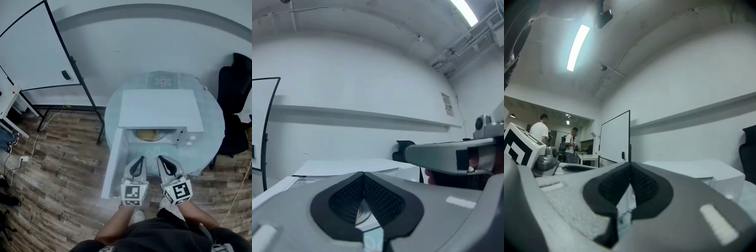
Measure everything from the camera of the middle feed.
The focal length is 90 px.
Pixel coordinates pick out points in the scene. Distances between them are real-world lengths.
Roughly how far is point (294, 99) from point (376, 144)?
3.678 ft

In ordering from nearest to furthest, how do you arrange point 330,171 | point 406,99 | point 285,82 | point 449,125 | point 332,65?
point 330,171
point 285,82
point 332,65
point 406,99
point 449,125

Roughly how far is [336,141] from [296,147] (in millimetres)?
470

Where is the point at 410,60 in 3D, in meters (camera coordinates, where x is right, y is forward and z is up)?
(0.743, 1.791, 1.422)

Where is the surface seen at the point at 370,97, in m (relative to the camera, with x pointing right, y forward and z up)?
(-0.096, 1.143, 0.359)

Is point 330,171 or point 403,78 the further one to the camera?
point 403,78

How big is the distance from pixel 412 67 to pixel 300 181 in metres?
2.248

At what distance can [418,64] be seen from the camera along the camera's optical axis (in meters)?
1.887

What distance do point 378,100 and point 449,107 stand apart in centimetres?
196.2

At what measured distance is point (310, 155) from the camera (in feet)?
2.789

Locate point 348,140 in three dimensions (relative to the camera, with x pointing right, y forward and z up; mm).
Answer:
(-345, 1069, -172)

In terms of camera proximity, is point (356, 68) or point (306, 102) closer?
point (306, 102)

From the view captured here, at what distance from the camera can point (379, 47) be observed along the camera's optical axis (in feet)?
4.930

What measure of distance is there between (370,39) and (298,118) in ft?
6.384

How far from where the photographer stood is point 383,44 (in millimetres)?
1576

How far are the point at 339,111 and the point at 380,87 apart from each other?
64.7cm

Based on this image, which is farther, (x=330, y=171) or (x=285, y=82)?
(x=285, y=82)

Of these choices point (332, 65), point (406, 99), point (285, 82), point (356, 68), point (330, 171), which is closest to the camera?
point (330, 171)

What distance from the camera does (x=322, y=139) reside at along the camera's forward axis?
37.00 inches

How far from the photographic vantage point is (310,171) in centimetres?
21.9

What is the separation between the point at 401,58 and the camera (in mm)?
1663

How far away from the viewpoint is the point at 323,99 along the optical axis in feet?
2.930

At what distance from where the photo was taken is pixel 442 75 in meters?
2.374
